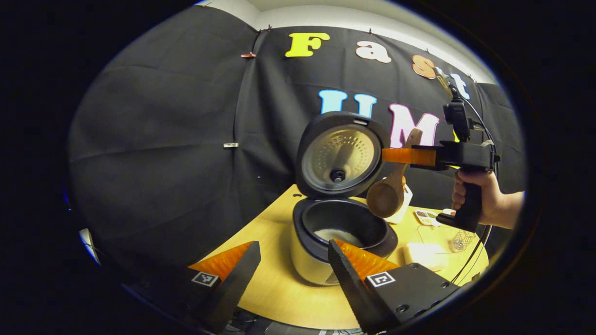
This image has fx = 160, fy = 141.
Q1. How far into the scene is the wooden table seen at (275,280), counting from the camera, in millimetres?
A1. 267 mm

